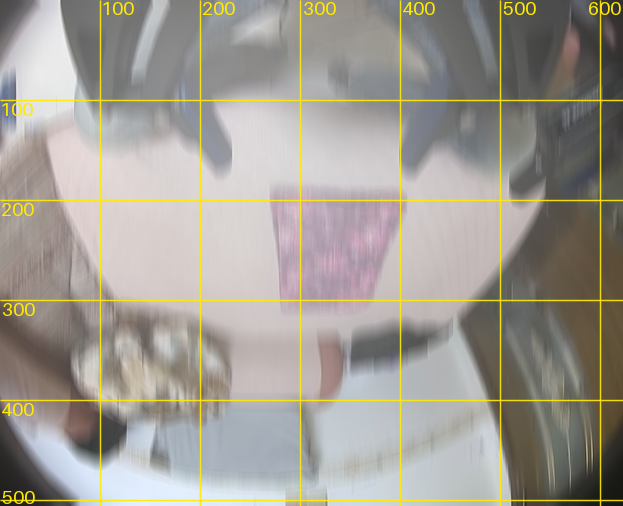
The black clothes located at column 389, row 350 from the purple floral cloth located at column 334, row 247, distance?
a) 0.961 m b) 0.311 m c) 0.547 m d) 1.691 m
c)
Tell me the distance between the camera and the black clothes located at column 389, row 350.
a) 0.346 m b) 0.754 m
b)
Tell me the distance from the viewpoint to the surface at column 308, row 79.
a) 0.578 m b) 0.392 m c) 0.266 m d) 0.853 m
a)
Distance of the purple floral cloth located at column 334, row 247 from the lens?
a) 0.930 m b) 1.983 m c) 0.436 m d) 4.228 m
c)
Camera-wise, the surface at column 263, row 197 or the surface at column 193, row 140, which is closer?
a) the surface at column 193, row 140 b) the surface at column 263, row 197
a)
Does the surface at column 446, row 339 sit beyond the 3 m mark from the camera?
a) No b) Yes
a)
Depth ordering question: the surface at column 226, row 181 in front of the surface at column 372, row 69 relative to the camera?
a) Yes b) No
a)
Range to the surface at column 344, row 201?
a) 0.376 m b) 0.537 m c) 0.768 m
a)
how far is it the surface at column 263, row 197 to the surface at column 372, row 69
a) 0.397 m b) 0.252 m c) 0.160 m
a)
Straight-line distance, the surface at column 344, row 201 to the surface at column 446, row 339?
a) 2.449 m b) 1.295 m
b)
